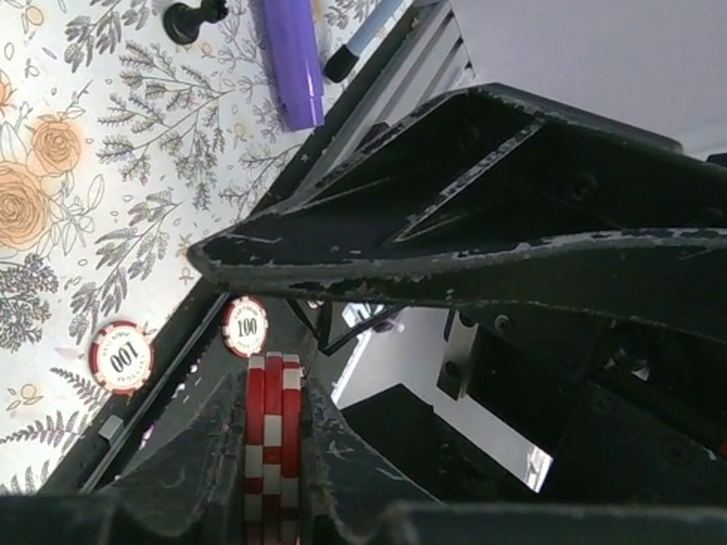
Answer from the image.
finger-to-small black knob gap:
305 millimetres
